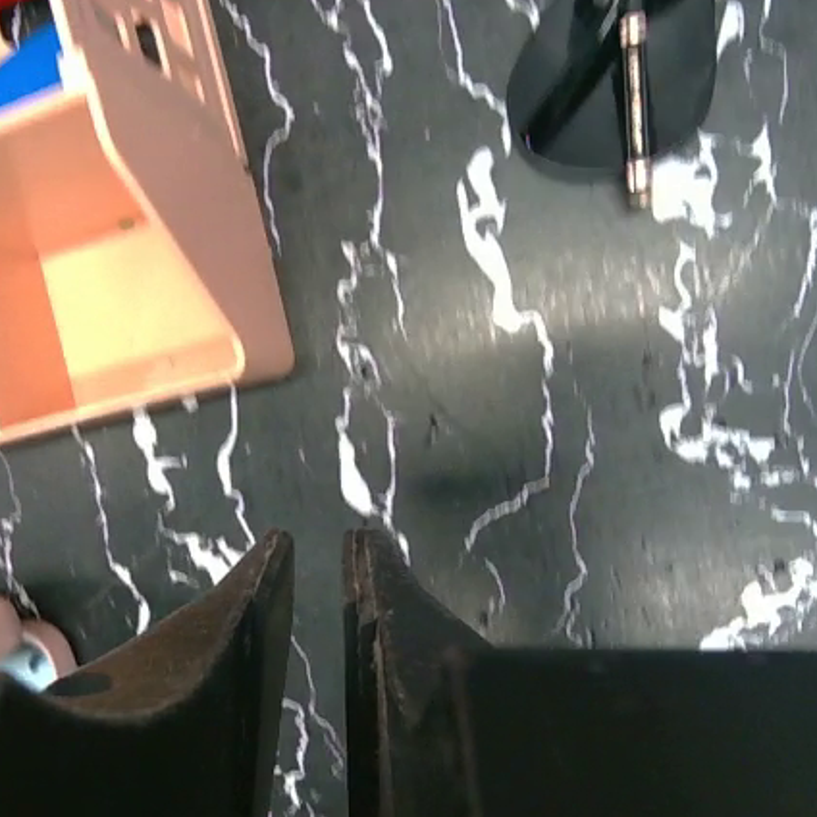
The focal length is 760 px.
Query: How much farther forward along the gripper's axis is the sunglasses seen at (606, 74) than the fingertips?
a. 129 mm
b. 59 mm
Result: a
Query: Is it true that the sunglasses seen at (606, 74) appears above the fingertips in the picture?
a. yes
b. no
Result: a
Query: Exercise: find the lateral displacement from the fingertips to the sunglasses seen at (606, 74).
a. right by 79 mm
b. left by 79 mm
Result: a
